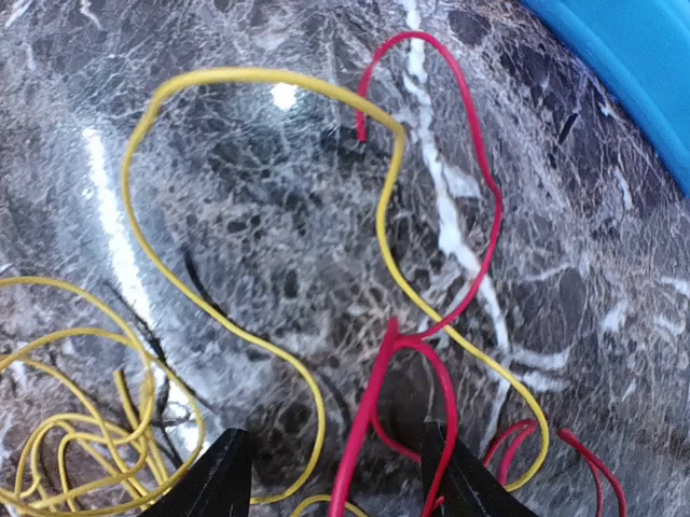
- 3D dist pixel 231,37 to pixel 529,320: 13 centimetres
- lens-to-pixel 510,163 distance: 10 centimetres
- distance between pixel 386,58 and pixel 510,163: 5 centimetres
